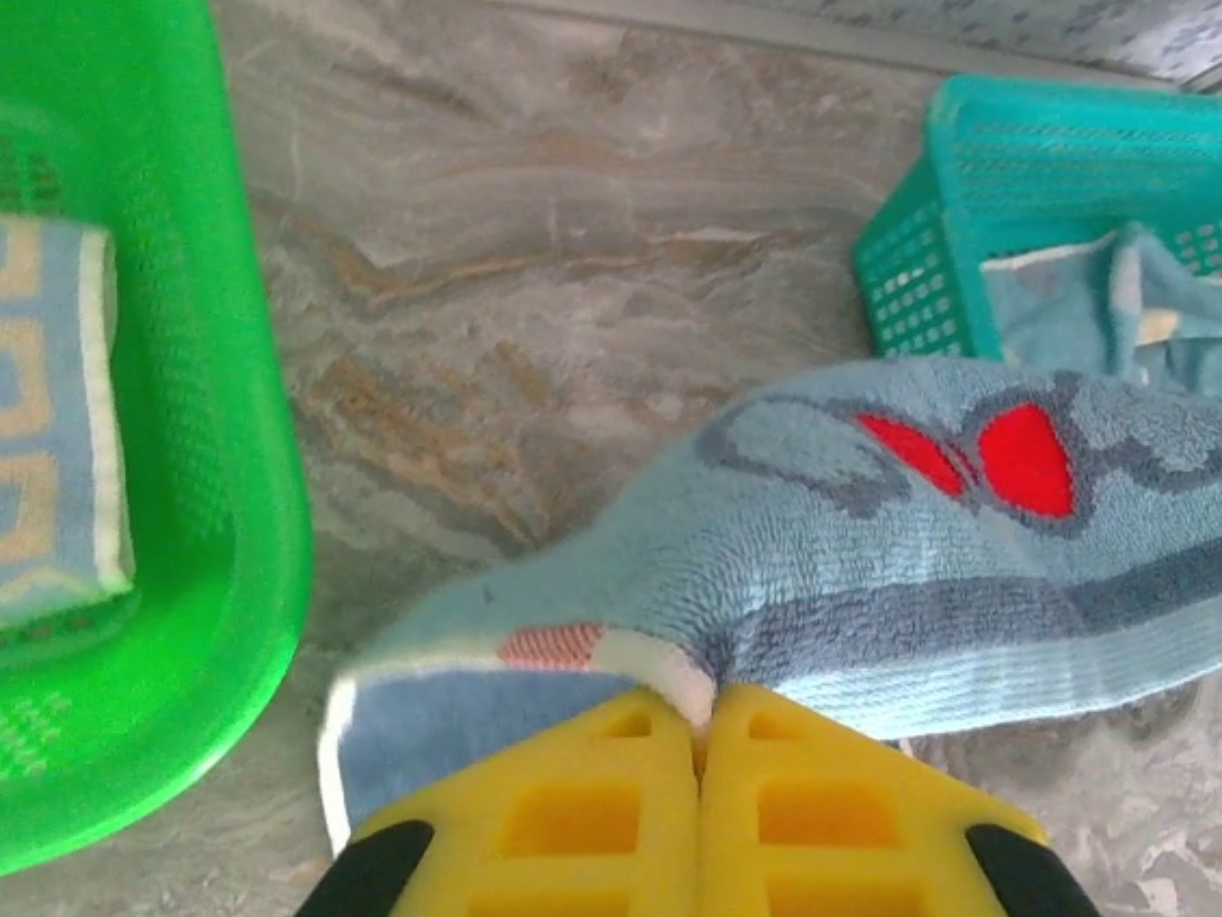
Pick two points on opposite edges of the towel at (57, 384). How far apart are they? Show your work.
True span ≈ 12.8 cm
Edges: (57, 221), (57, 630)
Span in the image = 630 - 221 = 409 px
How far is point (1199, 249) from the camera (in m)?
0.576
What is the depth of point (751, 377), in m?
0.415
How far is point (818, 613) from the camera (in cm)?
11.2
